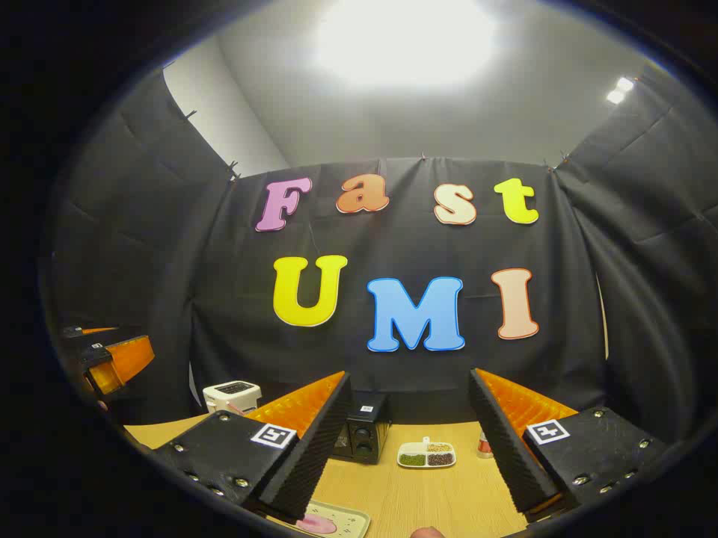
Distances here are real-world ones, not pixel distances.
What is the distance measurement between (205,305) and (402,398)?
940 mm

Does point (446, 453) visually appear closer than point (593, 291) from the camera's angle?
Yes

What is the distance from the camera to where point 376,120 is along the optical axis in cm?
186.4

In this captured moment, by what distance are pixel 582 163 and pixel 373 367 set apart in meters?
1.28

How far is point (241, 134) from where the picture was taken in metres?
1.71

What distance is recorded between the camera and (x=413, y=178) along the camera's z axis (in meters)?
0.94

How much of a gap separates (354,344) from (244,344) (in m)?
0.47

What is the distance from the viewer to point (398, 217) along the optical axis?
34.62 inches

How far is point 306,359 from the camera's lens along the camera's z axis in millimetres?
790

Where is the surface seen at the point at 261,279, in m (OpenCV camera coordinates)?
(-0.404, 0.044, 0.925)

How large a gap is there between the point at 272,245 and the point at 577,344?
1.28 metres

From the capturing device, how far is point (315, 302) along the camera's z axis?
2.765 feet

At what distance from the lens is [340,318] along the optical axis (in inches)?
31.69

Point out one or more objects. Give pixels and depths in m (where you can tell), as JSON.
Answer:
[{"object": "oven", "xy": [366, 433], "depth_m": 0.432}, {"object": "tray", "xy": [345, 515]}]

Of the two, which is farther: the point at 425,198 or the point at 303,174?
the point at 303,174

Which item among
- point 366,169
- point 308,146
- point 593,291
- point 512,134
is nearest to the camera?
point 593,291

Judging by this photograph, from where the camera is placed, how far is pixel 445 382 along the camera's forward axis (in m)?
0.66

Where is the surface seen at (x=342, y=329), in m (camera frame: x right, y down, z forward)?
(-0.063, 0.234, 0.792)
